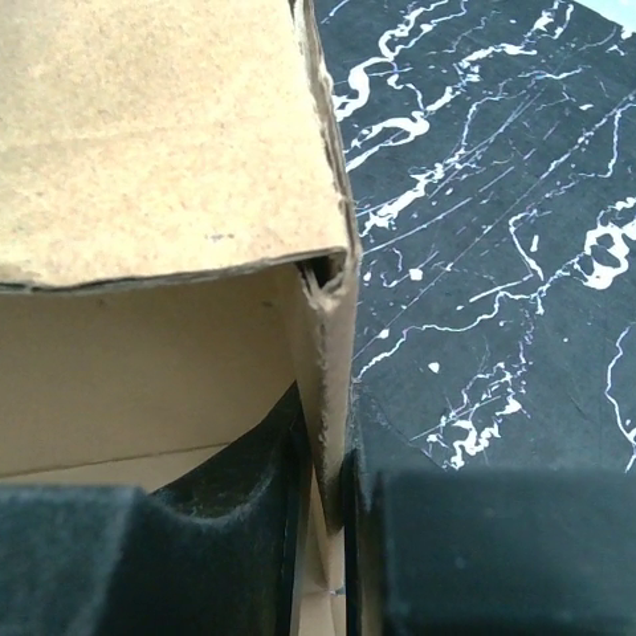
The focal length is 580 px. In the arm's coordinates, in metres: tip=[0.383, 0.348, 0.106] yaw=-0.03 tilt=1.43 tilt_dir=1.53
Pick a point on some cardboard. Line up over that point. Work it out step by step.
Cardboard: at (167, 115)
Going straight down, the gripper lands at: (327, 391)
Gap right in the image ~ -0.021 m
Gap up in the image ~ 0.000 m
Image right, in the arm's axes = (cos(yaw), sin(yaw)) = (cos(-0.03), sin(-0.03)) = (1.000, -0.030)
Image up, in the arm's axes = (-sin(yaw), cos(yaw)) = (0.030, 1.000)
Move = gap right * image right + gap up * image up = -0.021 * (1.000, -0.030) + 0.000 * (0.030, 1.000) = (-0.021, 0.001) m
New position = tip + move = (0.383, 0.348) + (-0.021, 0.001) = (0.362, 0.349) m
Length of the move = sqrt((-0.021)**2 + 0.001**2) = 0.021 m
Already lined up (within 0.02 m)? 0.021 >= 0.02, so no
